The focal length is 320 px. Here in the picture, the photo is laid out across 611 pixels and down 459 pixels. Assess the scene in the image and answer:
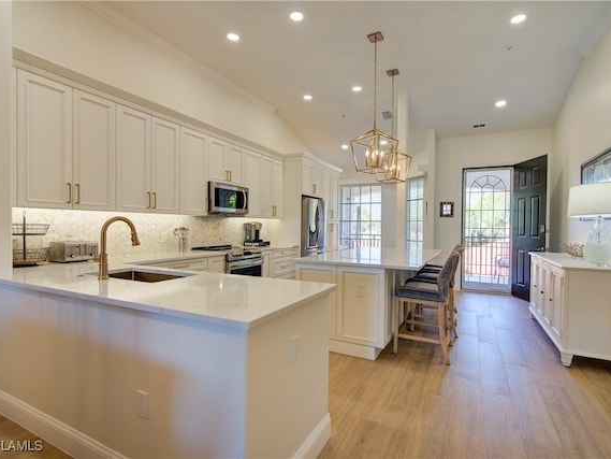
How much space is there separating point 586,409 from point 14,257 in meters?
4.36

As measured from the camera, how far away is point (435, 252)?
410cm

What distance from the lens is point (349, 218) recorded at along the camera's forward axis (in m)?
7.91

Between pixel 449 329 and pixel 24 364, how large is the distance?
11.9 feet

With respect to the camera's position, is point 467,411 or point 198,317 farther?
point 467,411

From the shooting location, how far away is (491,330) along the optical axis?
12.3 feet

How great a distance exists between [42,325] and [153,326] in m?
0.90

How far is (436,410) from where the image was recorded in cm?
212

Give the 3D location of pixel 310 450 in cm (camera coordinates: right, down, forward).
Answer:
(3, 112, 163)

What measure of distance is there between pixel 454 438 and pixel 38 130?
3.68 meters

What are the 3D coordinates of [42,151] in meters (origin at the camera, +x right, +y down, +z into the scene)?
(-2.12, -0.63, 2.63)

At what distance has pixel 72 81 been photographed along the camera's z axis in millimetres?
2796

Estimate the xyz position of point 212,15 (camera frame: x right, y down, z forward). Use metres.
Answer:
(-0.97, -2.23, 3.37)

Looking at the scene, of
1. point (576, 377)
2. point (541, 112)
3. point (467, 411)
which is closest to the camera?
point (467, 411)

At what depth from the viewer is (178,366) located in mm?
1329

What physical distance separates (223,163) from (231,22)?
1.73 m

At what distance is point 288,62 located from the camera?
4.26 meters

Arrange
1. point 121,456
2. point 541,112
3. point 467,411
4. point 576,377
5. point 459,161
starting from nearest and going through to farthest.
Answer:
point 121,456 < point 467,411 < point 576,377 < point 541,112 < point 459,161

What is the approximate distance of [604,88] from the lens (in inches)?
130

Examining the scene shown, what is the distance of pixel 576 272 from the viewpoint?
2.74m

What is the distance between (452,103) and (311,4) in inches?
116

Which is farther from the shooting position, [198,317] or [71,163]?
[71,163]

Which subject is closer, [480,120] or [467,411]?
[467,411]
